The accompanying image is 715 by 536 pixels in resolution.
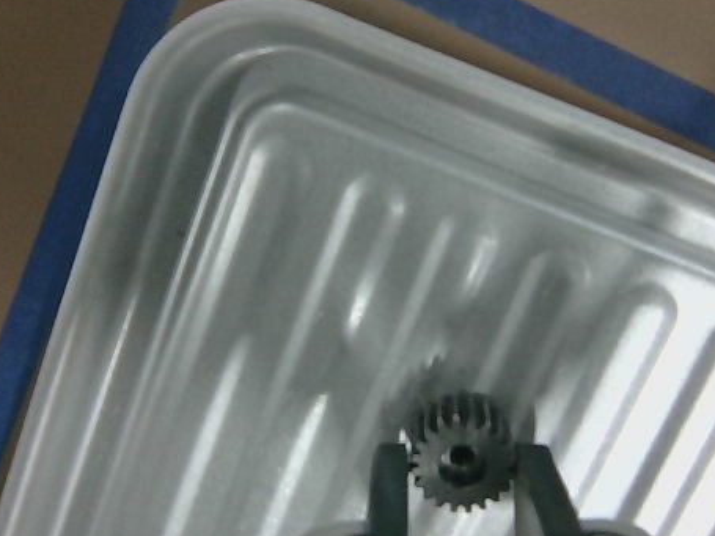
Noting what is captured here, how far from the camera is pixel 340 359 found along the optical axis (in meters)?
0.164

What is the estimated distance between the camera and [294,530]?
0.574ft

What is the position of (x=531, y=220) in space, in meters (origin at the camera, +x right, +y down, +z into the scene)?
(0.037, -0.010, 0.153)

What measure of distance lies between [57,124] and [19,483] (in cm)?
8.5

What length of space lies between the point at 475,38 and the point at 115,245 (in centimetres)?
8.9

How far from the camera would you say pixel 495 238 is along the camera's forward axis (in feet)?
0.507

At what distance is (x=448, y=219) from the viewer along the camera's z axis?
0.154 meters

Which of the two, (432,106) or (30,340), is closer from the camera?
(432,106)

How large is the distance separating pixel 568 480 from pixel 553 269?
0.162 ft

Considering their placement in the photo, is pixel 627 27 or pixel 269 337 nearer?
pixel 627 27

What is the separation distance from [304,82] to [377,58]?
0.016 metres

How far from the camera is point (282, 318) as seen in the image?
6.42 inches

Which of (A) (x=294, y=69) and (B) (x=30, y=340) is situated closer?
(A) (x=294, y=69)

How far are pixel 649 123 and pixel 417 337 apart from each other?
0.221ft

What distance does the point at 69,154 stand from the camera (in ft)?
0.529

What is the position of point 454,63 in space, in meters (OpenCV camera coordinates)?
(0.020, -0.042, 0.146)

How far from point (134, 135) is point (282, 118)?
3.1cm

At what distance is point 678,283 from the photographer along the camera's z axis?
0.502ft

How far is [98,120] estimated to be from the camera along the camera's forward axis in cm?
15.9

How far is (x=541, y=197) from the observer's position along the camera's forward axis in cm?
15.1

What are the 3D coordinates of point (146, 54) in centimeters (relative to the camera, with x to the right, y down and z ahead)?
(-4.4, -4.5, 15.5)
